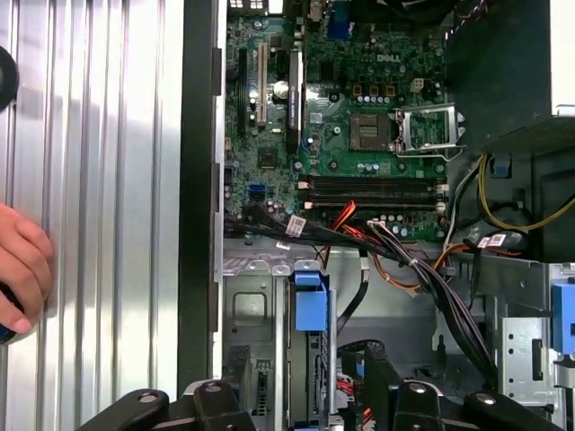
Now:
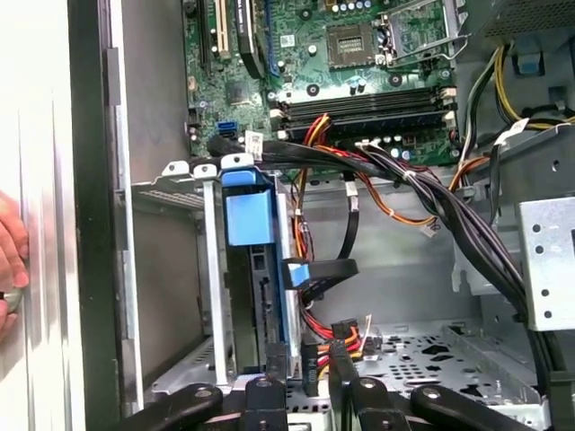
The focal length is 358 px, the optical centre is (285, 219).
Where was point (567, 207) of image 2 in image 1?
[531, 324]
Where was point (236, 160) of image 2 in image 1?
[306, 265]
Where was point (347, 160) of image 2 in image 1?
[367, 244]
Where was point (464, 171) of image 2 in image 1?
[448, 253]
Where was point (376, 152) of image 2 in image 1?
[387, 236]
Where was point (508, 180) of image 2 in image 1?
[484, 273]
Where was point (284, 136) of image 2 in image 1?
[309, 206]
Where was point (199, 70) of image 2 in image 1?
[234, 131]
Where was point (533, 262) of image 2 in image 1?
[506, 359]
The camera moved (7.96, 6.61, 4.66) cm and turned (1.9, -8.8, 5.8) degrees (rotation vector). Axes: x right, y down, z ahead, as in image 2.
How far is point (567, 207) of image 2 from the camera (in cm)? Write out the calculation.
Match in image 1: (531, 324)
Lens distortion: small
With the camera's turn undone = (531, 324) rotated by (-1.9, 8.8, -5.8) degrees = (638, 320)
Shift in y = 320 - 207 = 113 px
Pixels from centre = 320 - 219 = 101 px
Depth = (focal length * move down - pixels from centre * move ahead) / shift = (358 * 6.61 - 101 * 4.66) / 113 = (2366.38 - 470.66) / 113 = 1895.72 / 113 = 16.8 cm
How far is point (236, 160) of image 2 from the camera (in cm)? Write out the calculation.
Match in image 1: (306, 265)
Lens distortion: small
With the camera's turn undone = (306, 265) rotated by (-1.9, 8.8, -5.8) degrees = (368, 273)
Shift in x = 368 - 236 = 132 px
Pixels from centre = 368 - 285 = 83 px
Depth = (focal length * move right - pixels from centre * move ahead) / shift = (358 * 7.96 - 83 * 4.66) / 132 = (2849.68 - 386.78) / 132 = 2462.9 / 132 = 18.7 cm
